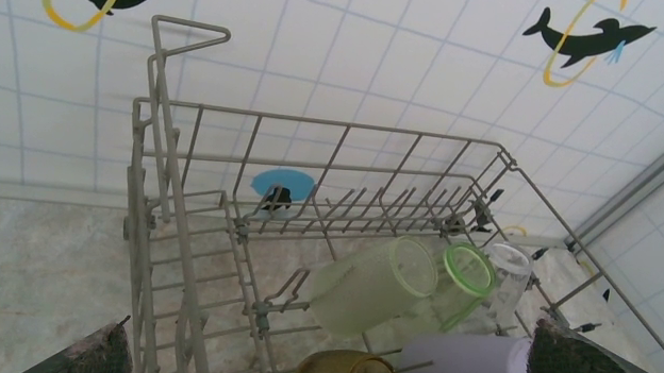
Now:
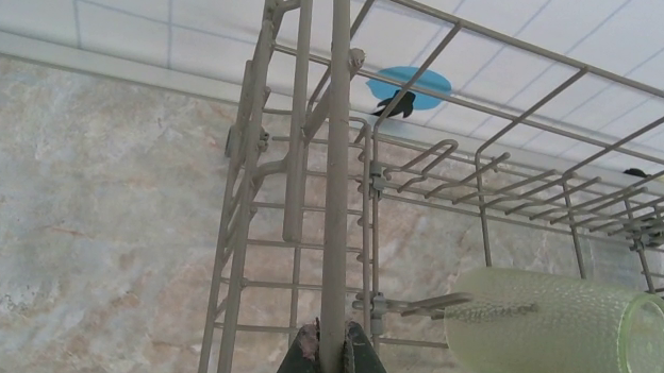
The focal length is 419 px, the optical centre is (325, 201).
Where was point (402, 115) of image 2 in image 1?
[285, 206]
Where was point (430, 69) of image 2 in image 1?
[293, 169]
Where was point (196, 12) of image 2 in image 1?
[115, 148]
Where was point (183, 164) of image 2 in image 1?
[108, 255]
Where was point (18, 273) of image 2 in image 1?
out of view
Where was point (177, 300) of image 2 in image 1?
hidden
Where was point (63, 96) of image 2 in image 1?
[10, 217]
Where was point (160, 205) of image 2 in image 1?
[90, 287]
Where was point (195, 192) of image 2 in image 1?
[118, 275]
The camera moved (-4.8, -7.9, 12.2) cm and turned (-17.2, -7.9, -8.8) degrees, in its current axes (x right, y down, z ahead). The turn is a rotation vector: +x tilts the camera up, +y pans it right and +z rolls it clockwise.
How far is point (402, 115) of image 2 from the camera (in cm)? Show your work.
Same point in image 1: (285, 206)
Lens distortion: small
Without the rotation = (285, 206) rotated by (17.2, 7.9, 8.8) degrees = (352, 75)
Shift in x = 352 - 402 = -50 px
Pixels from centre = 352 - 325 = 27 px
Depth = (focal length * move right - pixels from centre * move ahead) / shift = (419 * (-4.8) - 27 * 12.2) / (-50) = (-2011.2 - 329.4) / (-50) = -2340.6 / (-50) = 46.8 cm
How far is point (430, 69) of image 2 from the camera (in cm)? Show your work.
Same point in image 1: (293, 169)
Lens distortion: small
Without the rotation = (293, 169) rotated by (17.2, 7.9, 8.8) degrees = (367, 35)
Shift in x = 367 - 430 = -63 px
Pixels from centre = 367 - 325 = 42 px
Depth = (focal length * move right - pixels from centre * move ahead) / shift = (419 * (-4.8) - 42 * 12.2) / (-63) = (-2011.2 - 512.4) / (-63) = -2523.6 / (-63) = 40.1 cm
